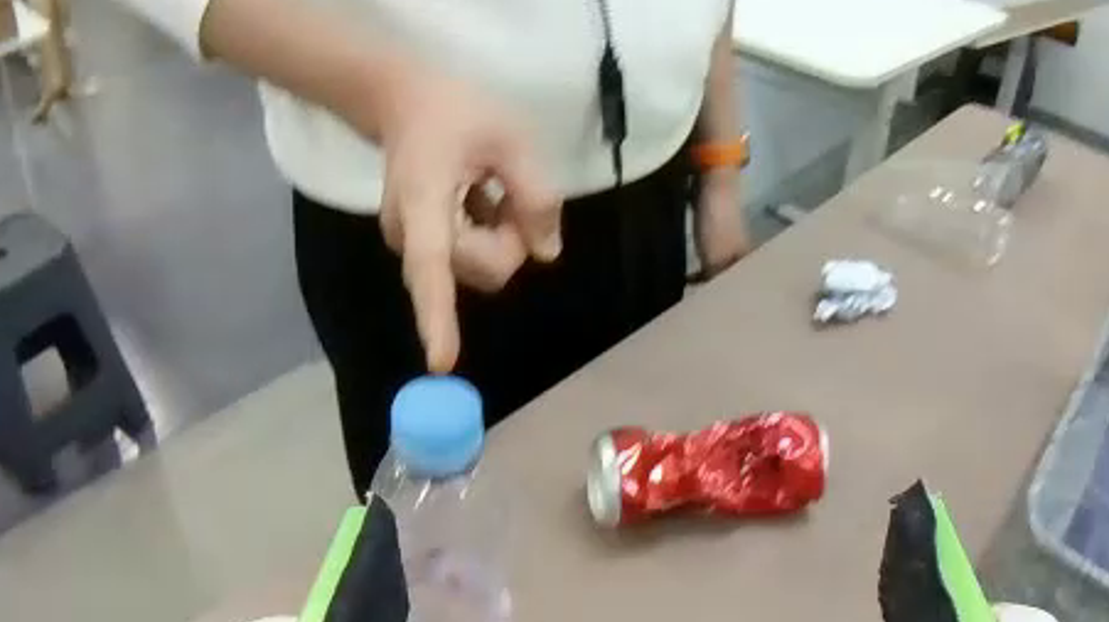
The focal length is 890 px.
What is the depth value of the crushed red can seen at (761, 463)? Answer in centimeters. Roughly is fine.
47 centimeters

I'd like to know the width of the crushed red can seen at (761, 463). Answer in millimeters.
44 millimeters

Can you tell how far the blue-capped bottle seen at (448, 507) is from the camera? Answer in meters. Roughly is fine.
0.31 meters

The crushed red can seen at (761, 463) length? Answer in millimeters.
130 millimeters

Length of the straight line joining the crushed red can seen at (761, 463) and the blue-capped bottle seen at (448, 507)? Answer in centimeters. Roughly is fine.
22 centimeters

